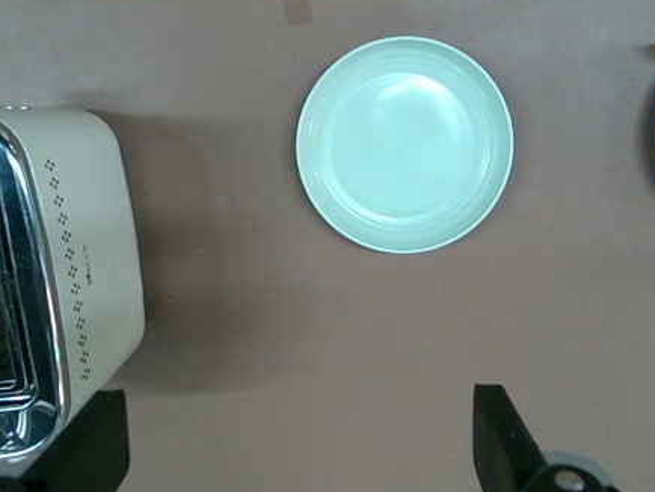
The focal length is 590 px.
To drag the toaster away from the centre of the photo, which way should it be pulled, right or left?
Answer: Left.
Suppose the toaster gets nudged to the right in the picture; would it end up more centred?
Answer: Yes.
